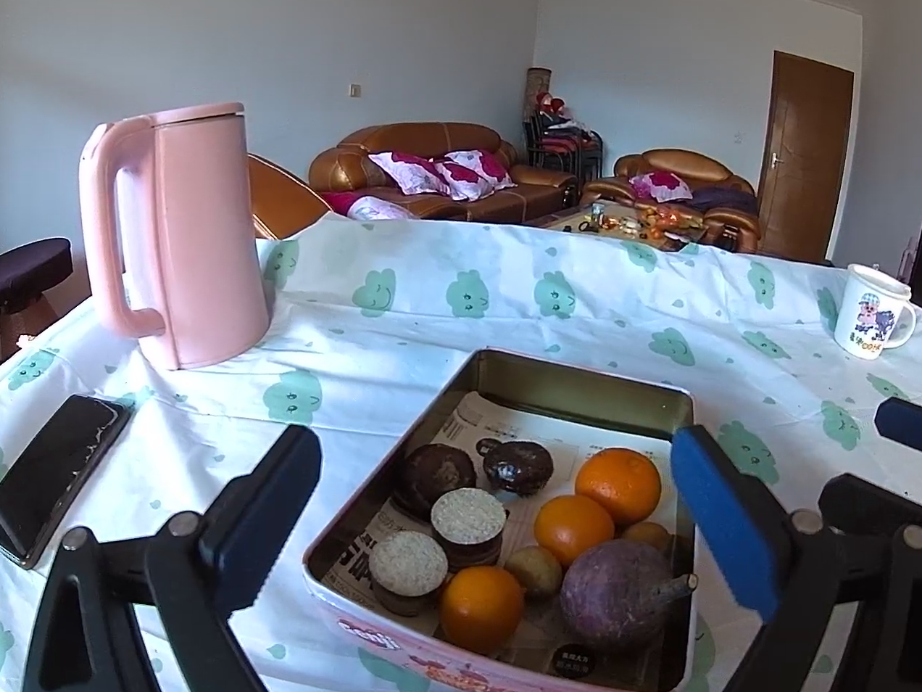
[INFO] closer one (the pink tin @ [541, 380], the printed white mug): The pink tin
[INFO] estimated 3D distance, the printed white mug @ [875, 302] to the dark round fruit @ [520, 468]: 18.5 in
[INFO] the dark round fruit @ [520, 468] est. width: 1.5 in
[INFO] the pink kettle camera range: 10.1 in
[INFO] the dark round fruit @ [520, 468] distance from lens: 9.0 in
